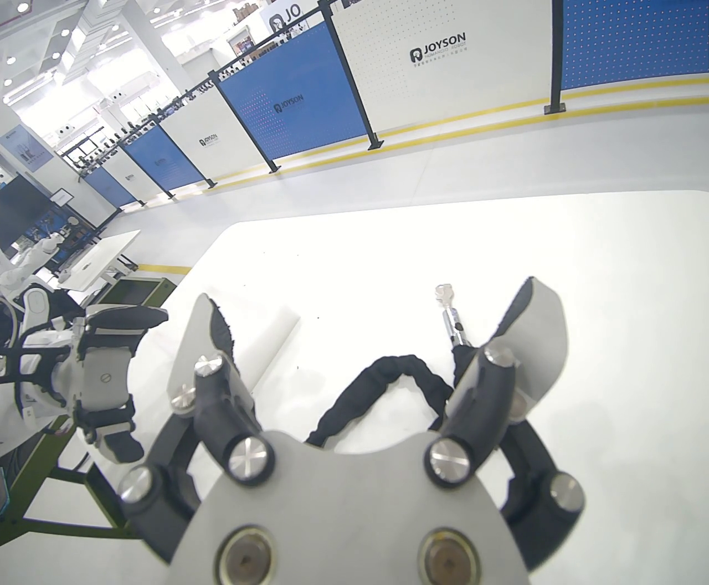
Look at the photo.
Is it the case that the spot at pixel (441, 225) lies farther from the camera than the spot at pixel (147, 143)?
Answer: no
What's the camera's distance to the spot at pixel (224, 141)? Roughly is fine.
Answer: 315cm
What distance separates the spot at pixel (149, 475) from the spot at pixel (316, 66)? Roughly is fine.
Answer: 291cm
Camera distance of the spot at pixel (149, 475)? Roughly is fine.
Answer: 7cm
